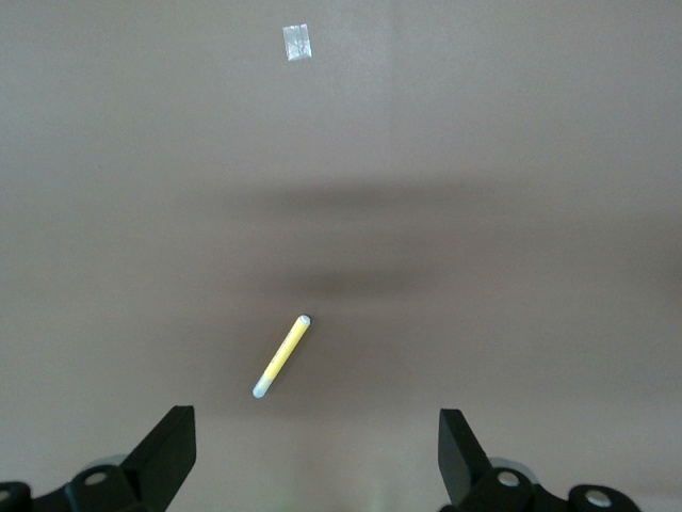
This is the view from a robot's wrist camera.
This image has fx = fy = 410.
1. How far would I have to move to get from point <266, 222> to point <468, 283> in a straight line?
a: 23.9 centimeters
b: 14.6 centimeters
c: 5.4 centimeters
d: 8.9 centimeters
a
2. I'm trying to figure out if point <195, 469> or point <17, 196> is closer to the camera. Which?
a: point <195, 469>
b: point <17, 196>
b
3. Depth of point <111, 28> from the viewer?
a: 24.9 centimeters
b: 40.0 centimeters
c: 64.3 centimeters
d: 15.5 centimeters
b
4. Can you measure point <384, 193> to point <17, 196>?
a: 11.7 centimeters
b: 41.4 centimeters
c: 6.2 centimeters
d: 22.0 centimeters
b
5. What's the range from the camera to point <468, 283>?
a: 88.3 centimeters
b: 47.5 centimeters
b
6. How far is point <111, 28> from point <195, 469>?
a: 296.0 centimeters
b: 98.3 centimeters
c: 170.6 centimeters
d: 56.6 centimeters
d
